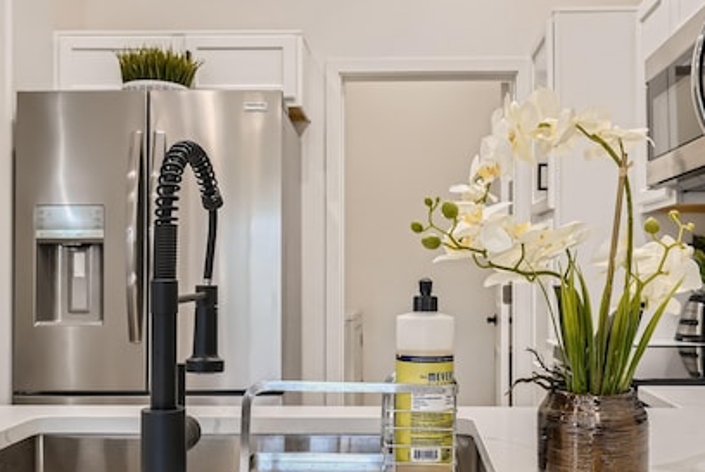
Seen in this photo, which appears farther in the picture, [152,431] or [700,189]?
[700,189]

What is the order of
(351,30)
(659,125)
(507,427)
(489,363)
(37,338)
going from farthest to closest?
(489,363) → (351,30) → (37,338) → (659,125) → (507,427)

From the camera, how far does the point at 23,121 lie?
315 cm

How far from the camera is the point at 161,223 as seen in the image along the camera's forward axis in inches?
43.5

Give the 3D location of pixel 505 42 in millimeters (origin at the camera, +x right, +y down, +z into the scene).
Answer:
(653, -827, 3818)

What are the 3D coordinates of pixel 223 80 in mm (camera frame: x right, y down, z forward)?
(-495, -600, 3496)

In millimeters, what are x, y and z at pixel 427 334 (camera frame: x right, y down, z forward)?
(88, 114, 1055)

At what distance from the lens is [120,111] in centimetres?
311

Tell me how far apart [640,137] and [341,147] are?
9.59ft

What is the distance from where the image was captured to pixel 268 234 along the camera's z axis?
10.2 ft

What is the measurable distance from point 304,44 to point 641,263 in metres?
2.85

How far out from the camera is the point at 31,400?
315 cm

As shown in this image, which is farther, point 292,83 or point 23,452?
point 292,83

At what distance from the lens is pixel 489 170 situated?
1.00 m

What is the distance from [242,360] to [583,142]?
1.36 metres

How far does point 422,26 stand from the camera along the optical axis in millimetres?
3843

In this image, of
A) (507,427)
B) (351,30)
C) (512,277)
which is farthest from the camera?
(351,30)

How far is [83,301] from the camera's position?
315 cm

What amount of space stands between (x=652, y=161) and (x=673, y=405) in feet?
3.76

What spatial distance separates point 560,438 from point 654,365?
4.42 ft

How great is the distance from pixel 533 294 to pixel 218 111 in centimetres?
138

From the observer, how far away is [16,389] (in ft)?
10.4

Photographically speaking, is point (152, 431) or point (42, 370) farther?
point (42, 370)
